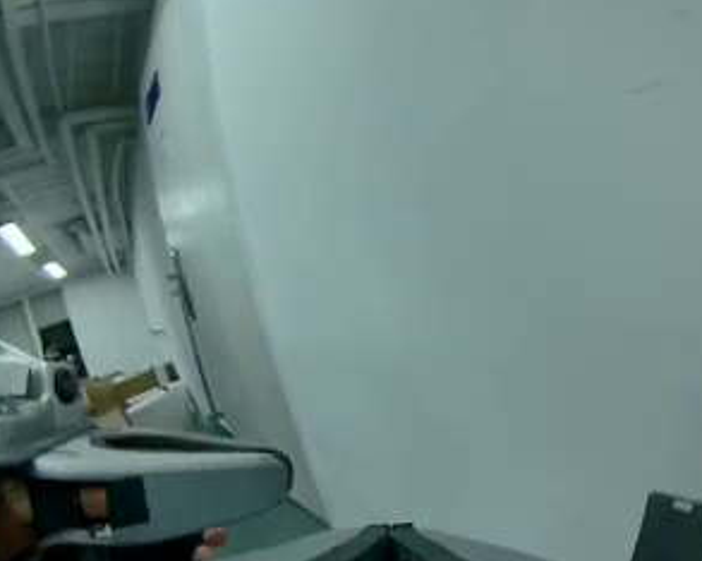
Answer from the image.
Question: how far away is the spot at [348, 22] from the camera in this shot
[A] 0.10 m
[B] 0.21 m
[C] 0.47 m
[D] 0.05 m
Answer: [C]

Question: which one is more distant the spot at [164, 169] or the spot at [569, 377]
[A] the spot at [569, 377]
[B] the spot at [164, 169]
Answer: [B]

Question: how far past the spot at [389, 274] is the spot at [291, 310], depth-wise
[A] 0.20 m
[B] 0.28 m
Answer: [B]

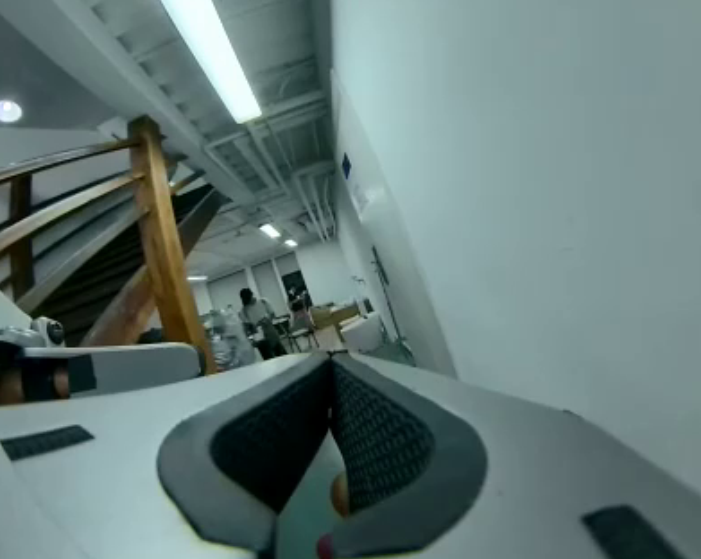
Question: how far away is the spot at [180, 337] from the camera in this shot
[A] 2.87 m
[B] 0.61 m
[C] 1.32 m
Answer: [C]

Question: which one is more distant the spot at [449, 323] or the spot at [513, 285]
[A] the spot at [449, 323]
[B] the spot at [513, 285]
Answer: [A]

